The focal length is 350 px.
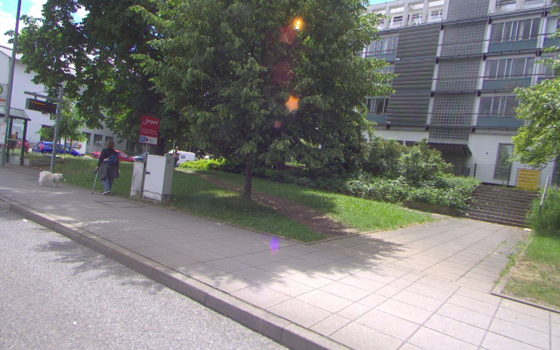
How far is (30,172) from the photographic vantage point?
46.7 feet

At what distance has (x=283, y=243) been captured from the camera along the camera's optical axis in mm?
6645

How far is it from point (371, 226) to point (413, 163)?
11969mm

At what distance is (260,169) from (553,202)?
16.2 metres

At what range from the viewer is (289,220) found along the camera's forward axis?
29.5 ft

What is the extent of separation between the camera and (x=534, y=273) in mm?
6612

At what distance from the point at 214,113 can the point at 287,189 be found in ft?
26.5

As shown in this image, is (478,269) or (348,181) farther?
(348,181)

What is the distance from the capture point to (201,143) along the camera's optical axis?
337 inches

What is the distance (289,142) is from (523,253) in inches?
249

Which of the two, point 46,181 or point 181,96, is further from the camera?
point 46,181

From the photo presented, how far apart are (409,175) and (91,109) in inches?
742

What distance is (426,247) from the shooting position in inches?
317

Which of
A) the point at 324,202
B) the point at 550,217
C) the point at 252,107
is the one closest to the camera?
the point at 252,107

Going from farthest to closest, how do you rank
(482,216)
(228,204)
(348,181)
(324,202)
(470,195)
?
(348,181)
(470,195)
(482,216)
(324,202)
(228,204)

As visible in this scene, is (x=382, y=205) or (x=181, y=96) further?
(x=382, y=205)

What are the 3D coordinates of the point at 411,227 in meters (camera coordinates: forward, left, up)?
(11.14, -4.13, -1.61)

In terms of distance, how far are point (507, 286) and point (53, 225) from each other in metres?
7.51

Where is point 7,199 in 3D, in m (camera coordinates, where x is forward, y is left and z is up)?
(7.61, 6.05, -0.52)

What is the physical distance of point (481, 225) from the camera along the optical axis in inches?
581

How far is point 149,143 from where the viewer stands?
519 inches

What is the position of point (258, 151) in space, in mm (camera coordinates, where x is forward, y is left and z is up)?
(8907, 561, 564)

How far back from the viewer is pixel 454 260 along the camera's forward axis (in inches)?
278
